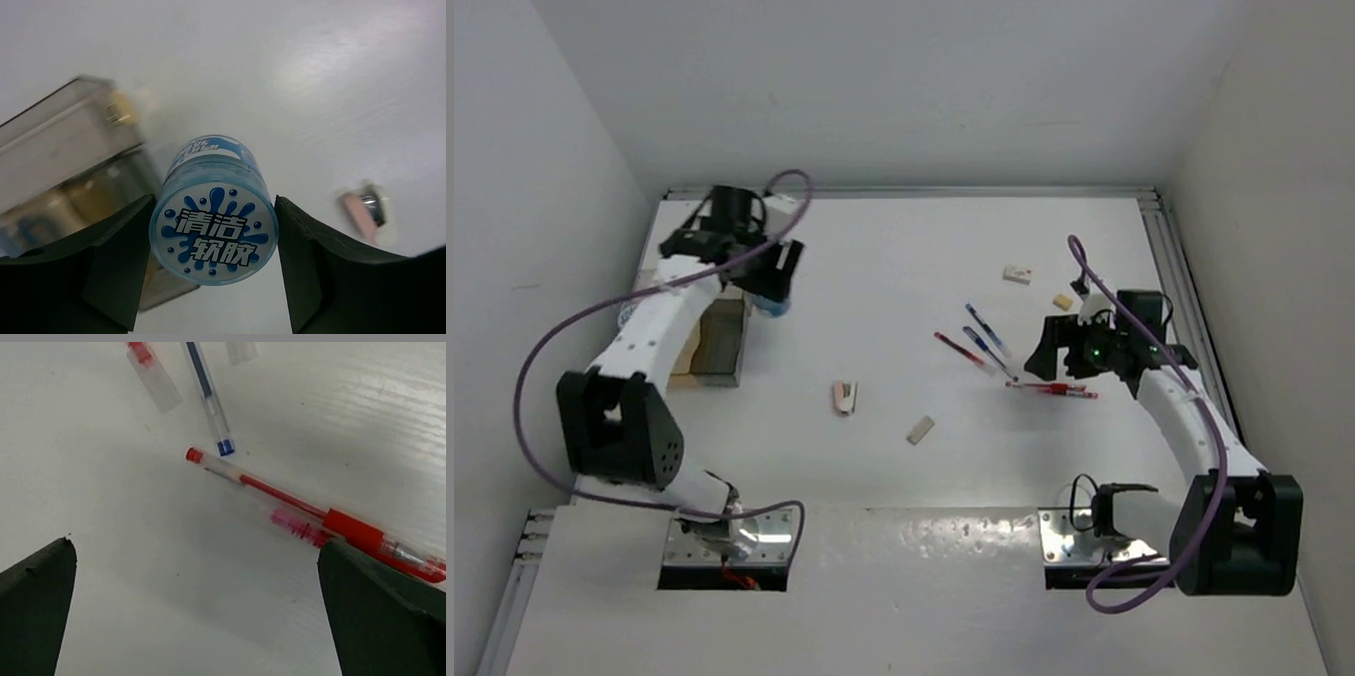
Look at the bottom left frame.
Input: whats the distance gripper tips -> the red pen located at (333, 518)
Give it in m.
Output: 0.104m.
